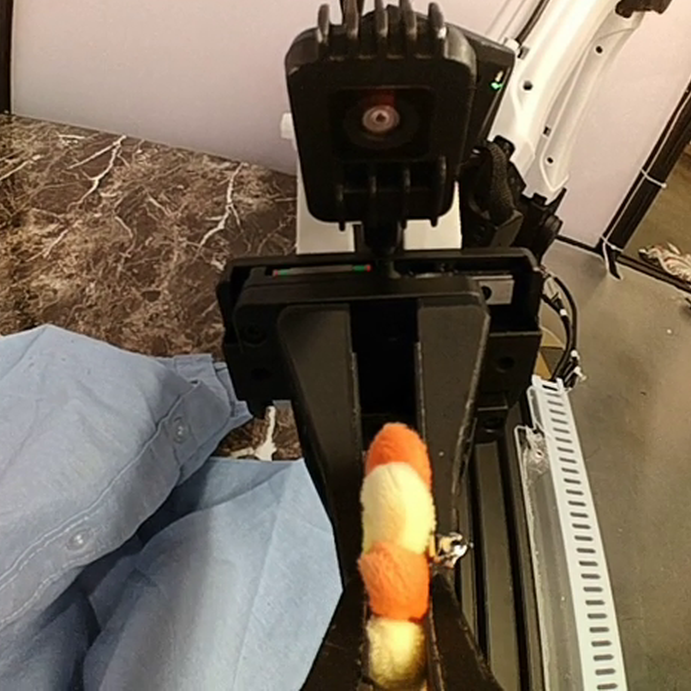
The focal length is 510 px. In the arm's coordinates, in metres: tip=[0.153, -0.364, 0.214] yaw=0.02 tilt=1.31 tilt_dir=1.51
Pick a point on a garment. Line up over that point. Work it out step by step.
Garment: at (86, 553)
Going straight down, the gripper lands at: (386, 602)
Error right in the image ≈ -0.096 m
Error up in the image ≈ 0.039 m
Image right, in the arm's axes = (cos(yaw), sin(yaw)) = (cos(0.02), sin(0.02)) = (1.000, 0.020)
Image up, in the arm's axes = (-sin(yaw), cos(yaw)) = (-0.020, 1.000)
Move = error right × image right + error up × image up = -0.096 × (1.000, 0.020) + 0.039 × (-0.020, 1.000) = (-0.097, 0.037) m
Goal = tip + move = (0.153, -0.364) + (-0.097, 0.037) = (0.056, -0.327) m
Length of the move = √((-0.097)² + 0.037²) = 0.104 m
Lined up already (within 0.02 m)? 0.104 ≥ 0.02, so no
